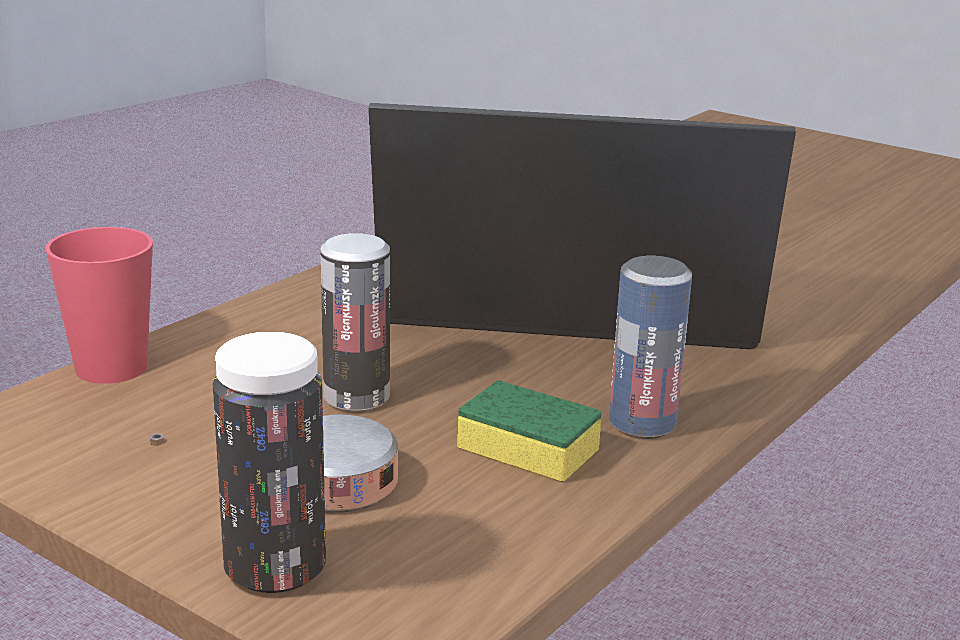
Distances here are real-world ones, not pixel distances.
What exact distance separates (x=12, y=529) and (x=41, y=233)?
248.5cm

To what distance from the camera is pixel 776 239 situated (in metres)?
1.08

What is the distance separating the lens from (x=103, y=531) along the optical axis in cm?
85.6

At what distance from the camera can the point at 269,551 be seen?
30.72 inches

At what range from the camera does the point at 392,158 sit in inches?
42.29

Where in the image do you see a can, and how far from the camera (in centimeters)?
(355, 322), 98.3 centimeters

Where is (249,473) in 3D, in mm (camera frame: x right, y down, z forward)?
(-136, 90, 759)

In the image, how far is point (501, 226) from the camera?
110.2cm

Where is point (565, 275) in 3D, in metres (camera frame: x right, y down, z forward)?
(0.075, -0.039, 1.125)

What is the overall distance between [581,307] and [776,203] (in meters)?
0.19

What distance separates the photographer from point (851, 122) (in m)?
3.30

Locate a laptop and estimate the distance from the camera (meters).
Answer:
(573, 217), 1.089 meters

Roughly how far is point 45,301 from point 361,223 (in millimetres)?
859

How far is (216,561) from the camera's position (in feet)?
2.72

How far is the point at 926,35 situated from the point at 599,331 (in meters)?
2.28

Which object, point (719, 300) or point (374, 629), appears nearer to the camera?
point (374, 629)

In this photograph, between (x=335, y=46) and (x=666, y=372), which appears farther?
(x=335, y=46)

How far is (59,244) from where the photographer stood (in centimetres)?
104.6

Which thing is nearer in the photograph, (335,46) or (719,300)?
(719,300)
